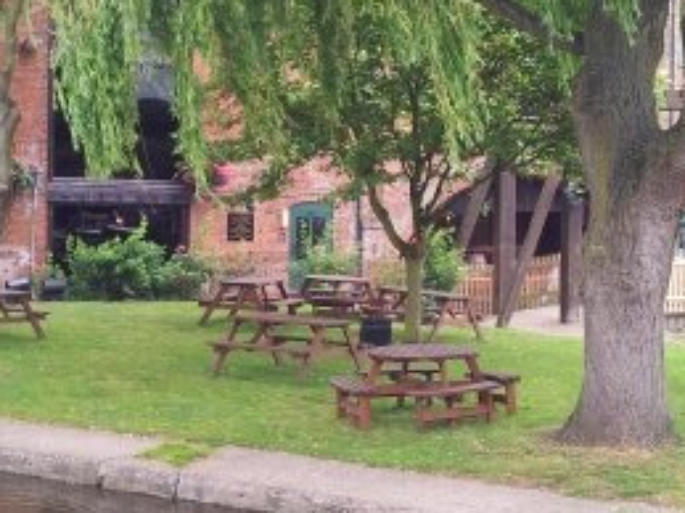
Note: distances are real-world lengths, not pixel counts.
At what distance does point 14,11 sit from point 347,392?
5806mm

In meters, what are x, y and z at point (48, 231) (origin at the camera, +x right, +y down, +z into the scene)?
(-5.00, -0.43, 24.95)

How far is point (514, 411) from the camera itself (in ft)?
43.1

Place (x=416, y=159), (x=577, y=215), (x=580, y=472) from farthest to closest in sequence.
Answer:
(x=577, y=215) > (x=416, y=159) > (x=580, y=472)

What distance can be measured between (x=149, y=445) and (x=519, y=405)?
3742mm

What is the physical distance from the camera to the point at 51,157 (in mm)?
25090

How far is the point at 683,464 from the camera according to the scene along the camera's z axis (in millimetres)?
10916

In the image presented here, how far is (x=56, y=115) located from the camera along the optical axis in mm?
25313

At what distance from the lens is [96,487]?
10.9 meters

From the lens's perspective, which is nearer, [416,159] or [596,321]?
[596,321]

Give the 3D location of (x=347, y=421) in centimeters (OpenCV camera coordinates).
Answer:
(4, 141, 1264)

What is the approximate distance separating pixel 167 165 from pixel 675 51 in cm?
1050

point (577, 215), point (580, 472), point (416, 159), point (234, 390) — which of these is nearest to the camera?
point (580, 472)

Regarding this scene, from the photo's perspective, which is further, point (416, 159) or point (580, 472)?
point (416, 159)

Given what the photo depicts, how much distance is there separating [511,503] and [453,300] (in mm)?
9191

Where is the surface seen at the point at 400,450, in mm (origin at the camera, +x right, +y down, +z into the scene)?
(449, 1503, 11475)

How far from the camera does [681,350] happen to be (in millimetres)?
19737

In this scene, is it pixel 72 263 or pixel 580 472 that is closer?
pixel 580 472

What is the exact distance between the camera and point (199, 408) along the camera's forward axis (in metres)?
13.3

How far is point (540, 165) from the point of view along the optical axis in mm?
17868

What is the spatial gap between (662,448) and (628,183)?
2.04m

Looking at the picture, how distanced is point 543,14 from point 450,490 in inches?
134

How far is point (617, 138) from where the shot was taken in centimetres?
1144
